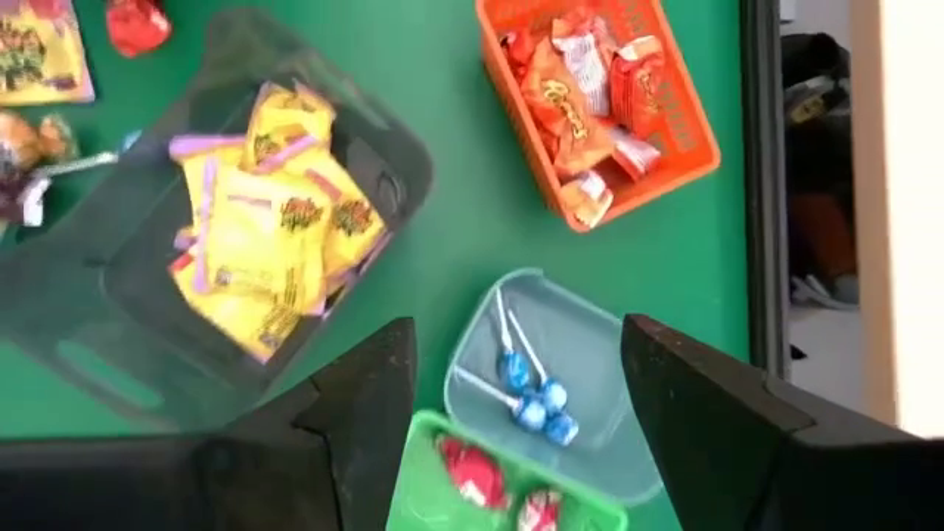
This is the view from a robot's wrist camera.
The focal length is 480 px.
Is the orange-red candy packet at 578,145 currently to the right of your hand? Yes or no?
yes
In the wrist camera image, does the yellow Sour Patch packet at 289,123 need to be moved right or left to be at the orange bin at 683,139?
right
